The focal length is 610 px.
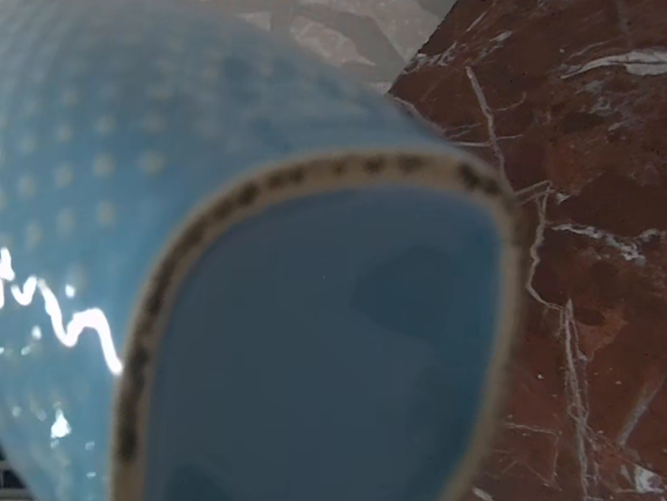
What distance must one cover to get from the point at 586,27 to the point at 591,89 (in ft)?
0.175

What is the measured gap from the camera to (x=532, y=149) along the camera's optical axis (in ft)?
1.494

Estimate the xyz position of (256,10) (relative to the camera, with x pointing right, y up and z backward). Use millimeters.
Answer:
(-78, 224, -598)

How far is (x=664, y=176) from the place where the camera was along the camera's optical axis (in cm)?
38.6

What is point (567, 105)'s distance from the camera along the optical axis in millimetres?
454

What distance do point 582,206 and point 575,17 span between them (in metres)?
0.153

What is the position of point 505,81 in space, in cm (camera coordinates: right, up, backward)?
(12.0, 12.1, -50.6)

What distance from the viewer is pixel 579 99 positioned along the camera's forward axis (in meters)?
0.449

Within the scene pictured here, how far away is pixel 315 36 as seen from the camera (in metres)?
0.632

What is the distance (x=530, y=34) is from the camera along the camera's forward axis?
1.671 feet

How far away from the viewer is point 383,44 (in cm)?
66.3

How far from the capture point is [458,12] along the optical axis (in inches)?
23.31

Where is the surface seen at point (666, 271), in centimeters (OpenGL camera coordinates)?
(15.3, -0.7, -36.2)

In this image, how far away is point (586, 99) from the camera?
1.457ft
